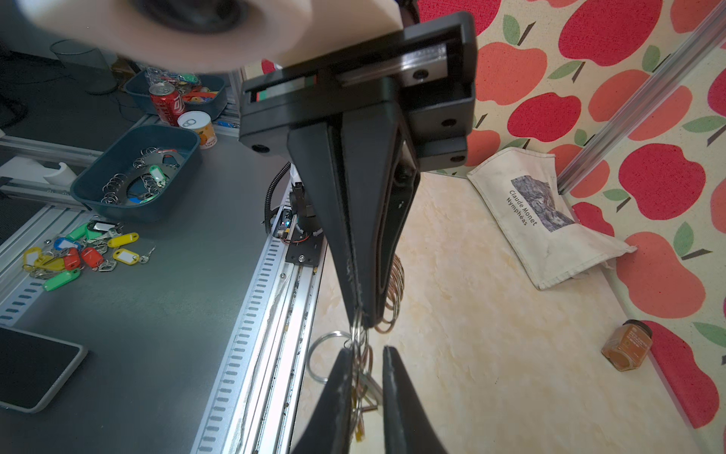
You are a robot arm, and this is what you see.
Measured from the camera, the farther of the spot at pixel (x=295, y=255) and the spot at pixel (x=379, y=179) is the spot at pixel (x=295, y=255).
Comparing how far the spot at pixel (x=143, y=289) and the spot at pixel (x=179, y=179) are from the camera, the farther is the spot at pixel (x=179, y=179).
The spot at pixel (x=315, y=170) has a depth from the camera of 0.101 m.
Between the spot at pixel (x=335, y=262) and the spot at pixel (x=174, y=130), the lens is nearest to the spot at pixel (x=335, y=262).
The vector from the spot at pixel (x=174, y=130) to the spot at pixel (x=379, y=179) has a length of 0.751 m.
